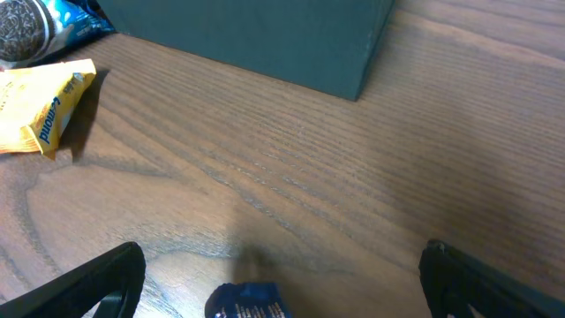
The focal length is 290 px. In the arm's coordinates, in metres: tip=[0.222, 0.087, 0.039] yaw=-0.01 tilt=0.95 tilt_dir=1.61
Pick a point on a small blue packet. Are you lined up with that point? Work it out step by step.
Small blue packet: at (250, 299)
Spot straight below the gripper: (286, 281)
Offset right in the image ≈ -0.014 m
Offset up in the image ≈ -0.009 m
Image right, in the arm's axes = (cos(yaw), sin(yaw)) = (cos(-0.01), sin(-0.01)) = (1.000, -0.010)
Image up, in the arm's axes = (-sin(yaw), cos(yaw)) = (0.010, 1.000)
Move = offset right × image right + offset up × image up = -0.014 × (1.000, -0.010) + (-0.009) × (0.010, 1.000) = (-0.014, -0.009) m
Target = tip + move = (0.222, 0.087) + (-0.014, -0.009) = (0.208, 0.078) m
Length of the move = √((-0.014)² + (-0.009)²) = 0.017 m
Lined up (within 0.02 m)? 0.017 < 0.02, so yes
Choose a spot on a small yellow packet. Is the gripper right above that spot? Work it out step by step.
Small yellow packet: at (41, 89)
Spot straight below the gripper: (286, 281)
Offset right in the image ≈ -0.150 m
Offset up in the image ≈ 0.106 m
Image right, in the arm's axes = (cos(yaw), sin(yaw)) = (cos(-0.01), sin(-0.01)) = (1.000, -0.010)
Image up, in the arm's axes = (-sin(yaw), cos(yaw)) = (0.010, 1.000)
Move = offset right × image right + offset up × image up = -0.150 × (1.000, -0.010) + 0.106 × (0.010, 1.000) = (-0.149, 0.107) m
Target = tip + move = (0.222, 0.087) + (-0.149, 0.107) = (0.073, 0.194) m
Length of the move = √((-0.149)² + 0.107²) = 0.183 m
Lined up (within 0.02 m)? 0.183 ≥ 0.02, so no
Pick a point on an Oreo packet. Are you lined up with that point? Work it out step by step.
Oreo packet: at (46, 26)
Spot straight below the gripper: (286, 281)
Offset right in the image ≈ -0.169 m
Offset up in the image ≈ 0.162 m
Image right, in the arm's axes = (cos(yaw), sin(yaw)) = (cos(-0.01), sin(-0.01)) = (1.000, -0.010)
Image up, in the arm's axes = (-sin(yaw), cos(yaw)) = (0.010, 1.000)
Move = offset right × image right + offset up × image up = -0.169 × (1.000, -0.010) + 0.162 × (0.010, 1.000) = (-0.167, 0.164) m
Target = tip + move = (0.222, 0.087) + (-0.167, 0.164) = (0.055, 0.251) m
Length of the move = √((-0.167)² + 0.164²) = 0.234 m
Lined up (within 0.02 m)? 0.234 ≥ 0.02, so no
